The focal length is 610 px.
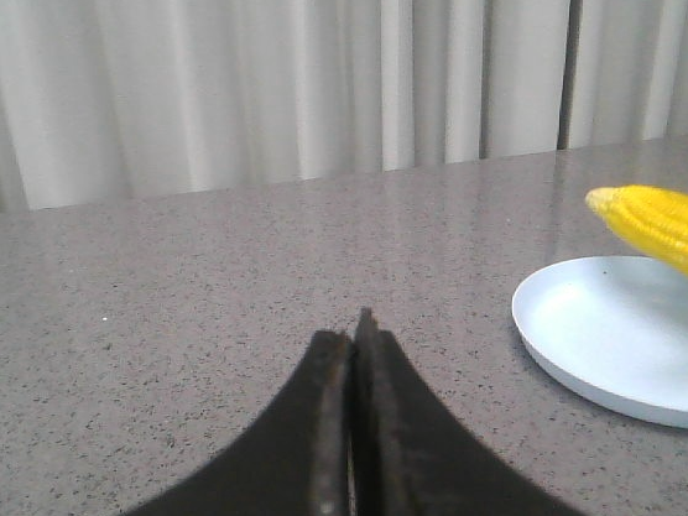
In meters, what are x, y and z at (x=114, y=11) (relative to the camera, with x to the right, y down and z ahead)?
(-0.245, -0.263, 0.650)

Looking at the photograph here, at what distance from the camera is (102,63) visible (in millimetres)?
671

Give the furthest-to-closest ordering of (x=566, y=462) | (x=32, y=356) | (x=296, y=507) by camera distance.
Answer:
(x=32, y=356) > (x=566, y=462) > (x=296, y=507)

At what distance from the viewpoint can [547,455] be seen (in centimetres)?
32.2

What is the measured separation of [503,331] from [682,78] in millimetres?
615

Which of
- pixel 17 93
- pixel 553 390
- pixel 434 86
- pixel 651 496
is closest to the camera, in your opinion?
pixel 651 496

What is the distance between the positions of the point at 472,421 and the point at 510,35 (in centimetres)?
57.3

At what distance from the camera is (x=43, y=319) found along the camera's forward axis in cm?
47.5

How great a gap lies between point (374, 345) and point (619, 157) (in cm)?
76.2

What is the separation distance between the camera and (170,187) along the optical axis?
0.73m

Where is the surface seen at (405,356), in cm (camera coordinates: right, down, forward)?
(1.1, 1.7, 10.7)

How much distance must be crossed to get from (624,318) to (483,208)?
234 mm

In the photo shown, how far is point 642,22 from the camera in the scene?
0.78 m

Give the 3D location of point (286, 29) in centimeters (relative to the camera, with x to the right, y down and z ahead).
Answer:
(-6.6, -26.1, 68.7)

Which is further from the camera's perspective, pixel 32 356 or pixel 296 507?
pixel 32 356

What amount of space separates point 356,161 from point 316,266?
0.29m

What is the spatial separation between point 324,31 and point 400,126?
14.7cm

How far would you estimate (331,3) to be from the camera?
688 mm

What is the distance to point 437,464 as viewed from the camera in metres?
0.07

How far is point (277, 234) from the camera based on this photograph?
1.981ft

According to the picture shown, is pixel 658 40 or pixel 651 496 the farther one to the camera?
pixel 658 40

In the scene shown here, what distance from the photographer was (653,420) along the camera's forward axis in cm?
33.3

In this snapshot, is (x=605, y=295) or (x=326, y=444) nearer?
(x=326, y=444)
